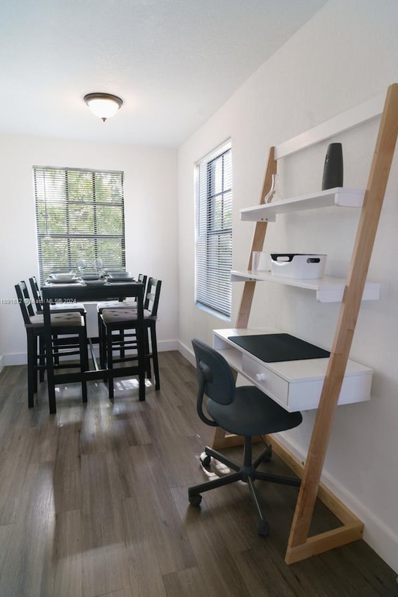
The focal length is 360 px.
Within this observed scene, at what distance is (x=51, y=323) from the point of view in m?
3.17

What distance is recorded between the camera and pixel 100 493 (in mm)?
2003

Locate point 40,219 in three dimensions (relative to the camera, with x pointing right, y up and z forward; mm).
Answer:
(-1869, 930, 4258)

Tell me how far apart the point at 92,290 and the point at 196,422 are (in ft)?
4.50

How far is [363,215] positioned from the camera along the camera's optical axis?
1.42m

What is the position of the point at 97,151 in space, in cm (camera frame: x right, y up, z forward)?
(-122, 177, 435)

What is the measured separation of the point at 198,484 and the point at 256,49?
2.69 m

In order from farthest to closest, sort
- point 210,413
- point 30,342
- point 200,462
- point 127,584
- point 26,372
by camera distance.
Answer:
point 26,372 > point 30,342 > point 200,462 > point 210,413 > point 127,584

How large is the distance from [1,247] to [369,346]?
3.98m

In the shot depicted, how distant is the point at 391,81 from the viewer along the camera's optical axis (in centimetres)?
149

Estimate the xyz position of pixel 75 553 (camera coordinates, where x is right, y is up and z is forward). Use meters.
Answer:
(-0.56, -1.15, 1.62)

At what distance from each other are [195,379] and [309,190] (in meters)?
2.39

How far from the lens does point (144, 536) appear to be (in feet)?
5.59

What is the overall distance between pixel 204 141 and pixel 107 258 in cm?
186

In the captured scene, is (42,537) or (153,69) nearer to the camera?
(42,537)

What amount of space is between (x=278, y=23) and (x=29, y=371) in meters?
3.10

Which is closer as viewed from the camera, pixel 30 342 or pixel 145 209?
pixel 30 342

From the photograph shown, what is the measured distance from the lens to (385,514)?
62.3 inches

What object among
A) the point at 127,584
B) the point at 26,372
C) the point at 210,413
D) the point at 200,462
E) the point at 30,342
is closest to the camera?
the point at 127,584

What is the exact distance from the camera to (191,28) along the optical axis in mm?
2068

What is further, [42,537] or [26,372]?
[26,372]

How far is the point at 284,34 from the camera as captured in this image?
2.12 metres

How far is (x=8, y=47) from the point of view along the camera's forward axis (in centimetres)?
224
